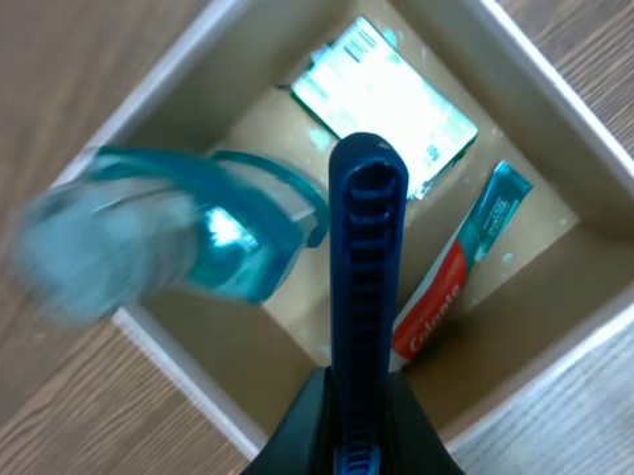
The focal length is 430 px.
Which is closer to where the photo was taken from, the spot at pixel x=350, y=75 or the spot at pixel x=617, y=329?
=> spot at pixel x=617, y=329
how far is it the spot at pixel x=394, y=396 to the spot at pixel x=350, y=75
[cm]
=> 18.5
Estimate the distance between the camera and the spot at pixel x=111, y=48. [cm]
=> 27.3
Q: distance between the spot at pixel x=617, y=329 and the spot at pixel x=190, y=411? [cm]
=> 26.8
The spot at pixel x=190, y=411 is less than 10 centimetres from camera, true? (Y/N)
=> N
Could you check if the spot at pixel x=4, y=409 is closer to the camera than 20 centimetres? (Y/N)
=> N
